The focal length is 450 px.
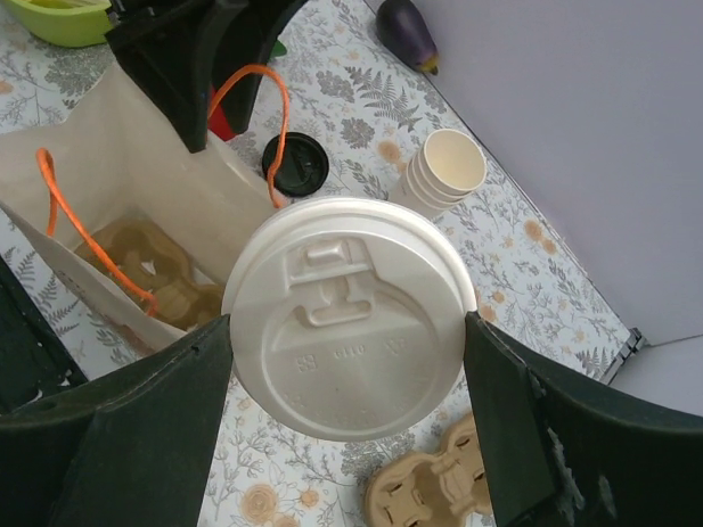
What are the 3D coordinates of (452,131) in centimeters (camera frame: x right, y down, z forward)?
(12.7, -16.5, 56.0)

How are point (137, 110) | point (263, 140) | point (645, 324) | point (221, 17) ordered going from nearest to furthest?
point (221, 17), point (137, 110), point (263, 140), point (645, 324)

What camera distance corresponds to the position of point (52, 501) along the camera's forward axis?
6.1 cm

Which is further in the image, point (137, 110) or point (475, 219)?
point (475, 219)

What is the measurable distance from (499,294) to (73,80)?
67.1 centimetres

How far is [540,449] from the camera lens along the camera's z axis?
0.09m

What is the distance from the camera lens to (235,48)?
308mm

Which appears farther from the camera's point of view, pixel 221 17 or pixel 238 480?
pixel 238 480

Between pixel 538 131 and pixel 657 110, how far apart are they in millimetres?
175

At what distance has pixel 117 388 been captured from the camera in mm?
85

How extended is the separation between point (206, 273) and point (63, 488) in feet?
1.57

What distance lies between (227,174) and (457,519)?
44.1 cm

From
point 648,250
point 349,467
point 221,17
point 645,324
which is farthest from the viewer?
point 645,324

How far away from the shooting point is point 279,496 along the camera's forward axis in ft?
1.62

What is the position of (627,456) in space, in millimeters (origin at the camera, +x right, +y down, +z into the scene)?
(37, 26, 59)

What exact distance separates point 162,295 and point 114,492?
47.4 centimetres

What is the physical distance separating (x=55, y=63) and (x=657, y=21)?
30.43 inches

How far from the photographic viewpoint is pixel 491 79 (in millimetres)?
759

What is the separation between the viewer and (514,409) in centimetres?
10.0

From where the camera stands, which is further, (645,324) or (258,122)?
(645,324)

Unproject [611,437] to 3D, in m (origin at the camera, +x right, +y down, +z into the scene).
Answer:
(0.037, 0.025, 0.063)

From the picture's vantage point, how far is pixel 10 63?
0.55m

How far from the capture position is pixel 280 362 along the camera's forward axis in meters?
0.15
